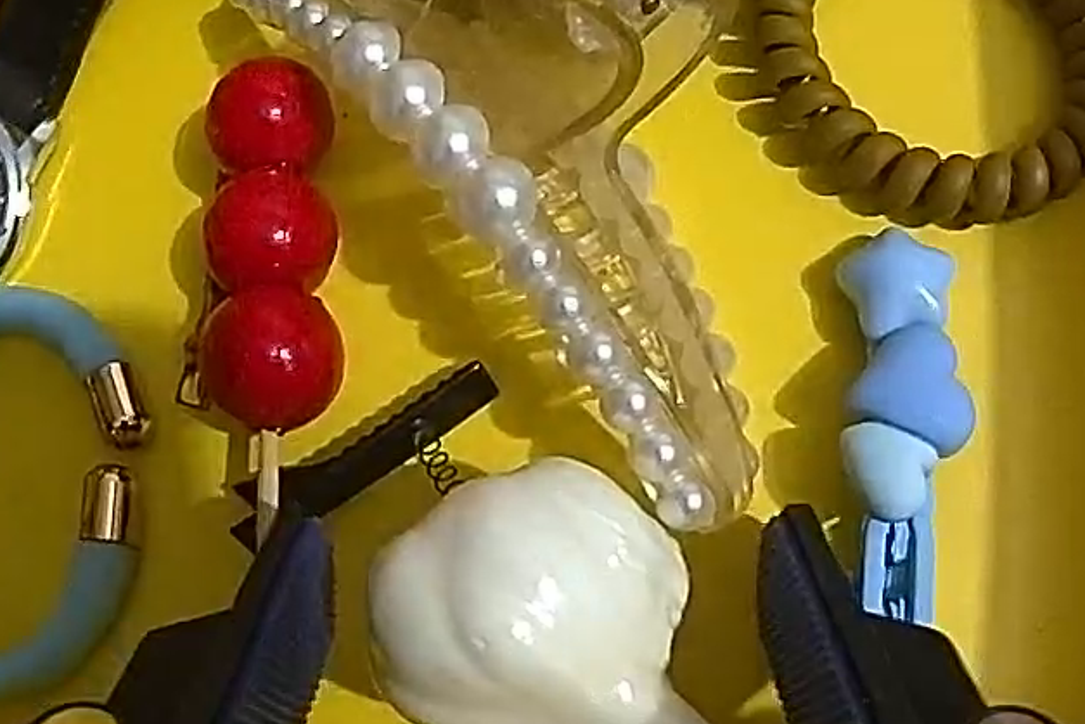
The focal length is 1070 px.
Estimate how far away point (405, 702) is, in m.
0.105
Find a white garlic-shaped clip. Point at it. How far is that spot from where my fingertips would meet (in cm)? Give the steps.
Where the fingertips would meet: at (554, 560), depth ≈ 12.9 cm
White garlic-shaped clip: at (528, 610), depth ≈ 10.0 cm
Ahead = object depth − fingertip depth = 10.0 − 12.9 = -2.9 cm
Right of the fingertips ≈ -0.3 cm
Down from the fingertips ≈ -0.3 cm
Distance = √(ahead² + right² + down²) = √((-2.9)² + (-0.3)² + (-0.3)²) = 2.9 cm
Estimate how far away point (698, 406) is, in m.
0.123
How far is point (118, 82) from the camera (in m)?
0.178
